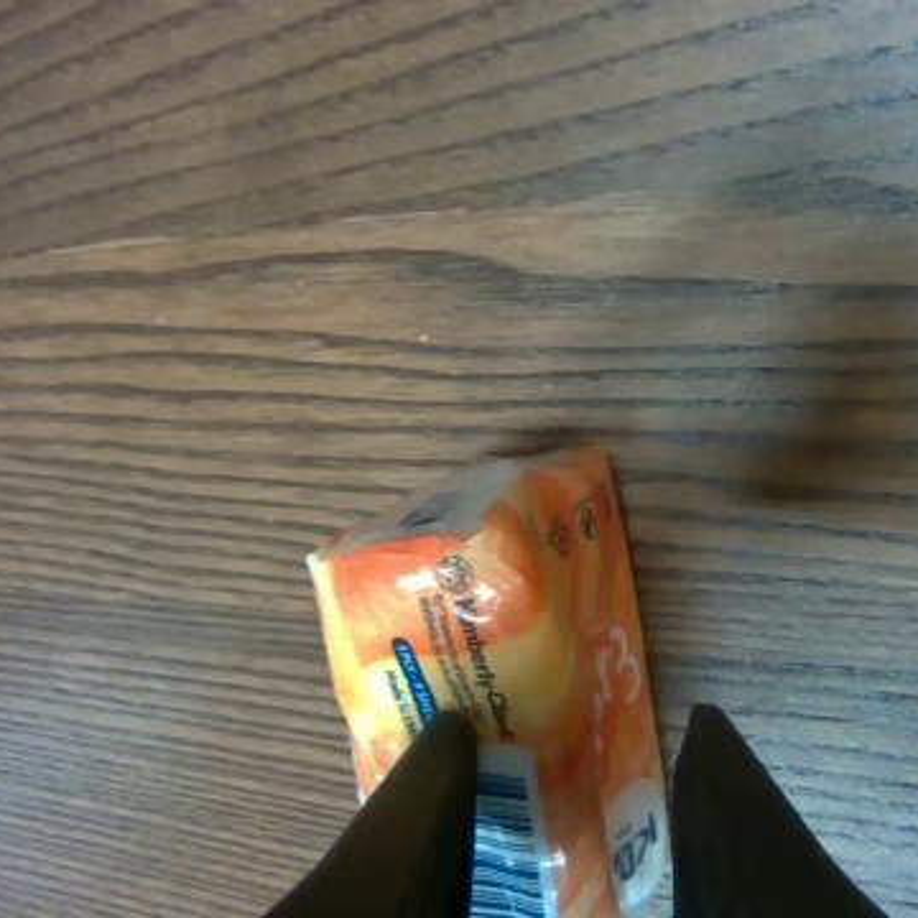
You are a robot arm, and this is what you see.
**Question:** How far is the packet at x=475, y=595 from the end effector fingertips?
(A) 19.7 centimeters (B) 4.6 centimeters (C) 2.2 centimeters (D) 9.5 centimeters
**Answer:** C

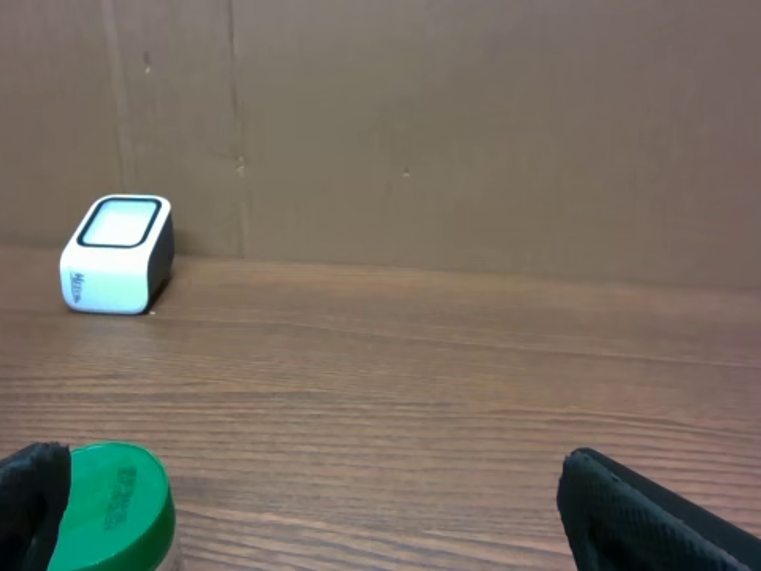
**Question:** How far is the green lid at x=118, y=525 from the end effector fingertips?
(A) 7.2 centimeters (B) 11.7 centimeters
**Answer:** B

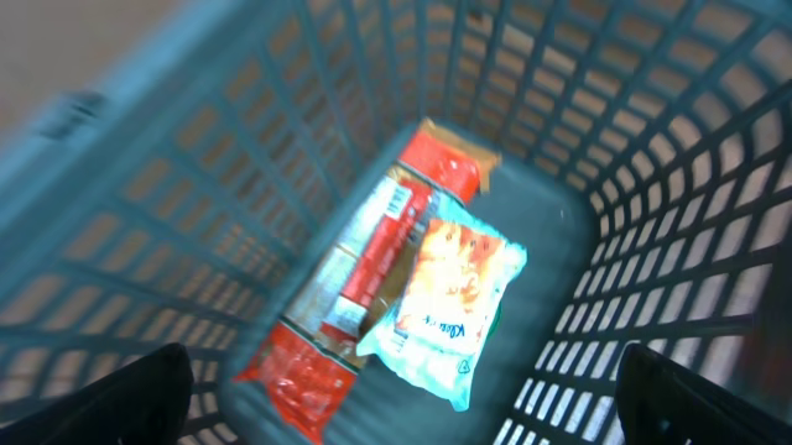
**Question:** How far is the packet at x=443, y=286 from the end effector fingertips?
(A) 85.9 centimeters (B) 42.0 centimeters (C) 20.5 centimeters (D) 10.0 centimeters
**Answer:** C

